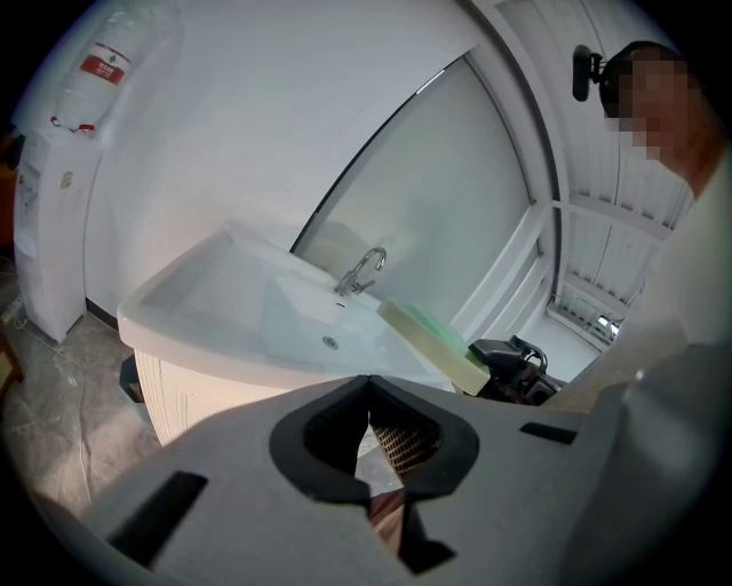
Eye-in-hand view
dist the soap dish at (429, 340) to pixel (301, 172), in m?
0.641 meters
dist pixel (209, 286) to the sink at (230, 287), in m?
0.047 meters
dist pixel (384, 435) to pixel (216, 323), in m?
0.286 meters
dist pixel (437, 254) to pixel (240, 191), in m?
1.110 meters
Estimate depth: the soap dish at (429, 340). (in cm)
14.6 centimeters
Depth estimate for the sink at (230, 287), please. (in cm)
31.7 centimeters
